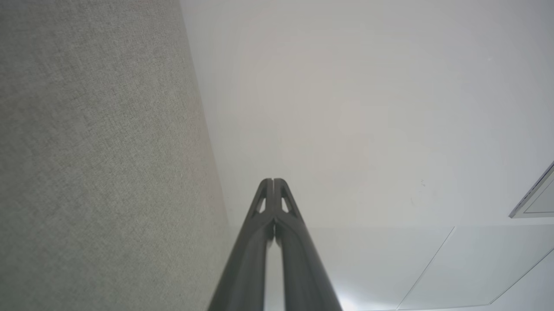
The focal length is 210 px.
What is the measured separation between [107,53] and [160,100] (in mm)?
73

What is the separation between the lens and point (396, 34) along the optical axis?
1.249 feet

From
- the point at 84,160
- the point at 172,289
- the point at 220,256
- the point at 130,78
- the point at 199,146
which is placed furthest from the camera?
the point at 220,256

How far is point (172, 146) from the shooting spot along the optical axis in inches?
9.81

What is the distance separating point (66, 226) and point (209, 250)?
0.916 ft

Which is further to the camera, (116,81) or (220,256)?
(220,256)

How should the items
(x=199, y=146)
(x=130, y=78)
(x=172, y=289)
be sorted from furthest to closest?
(x=199, y=146)
(x=172, y=289)
(x=130, y=78)

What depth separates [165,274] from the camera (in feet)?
0.765

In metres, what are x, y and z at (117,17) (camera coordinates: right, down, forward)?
(-0.132, -0.109, 0.168)

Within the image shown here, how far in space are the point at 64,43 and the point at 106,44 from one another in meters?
0.036

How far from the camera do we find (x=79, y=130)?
5.33 inches

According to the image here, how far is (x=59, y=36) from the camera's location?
0.121 meters

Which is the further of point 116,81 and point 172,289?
point 172,289

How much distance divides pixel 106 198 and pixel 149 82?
0.119m

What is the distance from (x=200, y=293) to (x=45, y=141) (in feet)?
1.034

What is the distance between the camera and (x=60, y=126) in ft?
0.403

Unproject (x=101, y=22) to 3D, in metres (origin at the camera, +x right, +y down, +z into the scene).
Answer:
(-0.132, -0.096, 0.152)

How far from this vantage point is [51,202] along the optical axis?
0.384ft

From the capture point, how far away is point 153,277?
0.691 feet

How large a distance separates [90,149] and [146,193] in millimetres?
73

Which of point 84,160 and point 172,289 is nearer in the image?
point 84,160

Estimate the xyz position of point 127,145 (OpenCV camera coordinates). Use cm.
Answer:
(-12.7, -0.3, 17.7)

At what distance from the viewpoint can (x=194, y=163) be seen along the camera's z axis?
1.048 feet
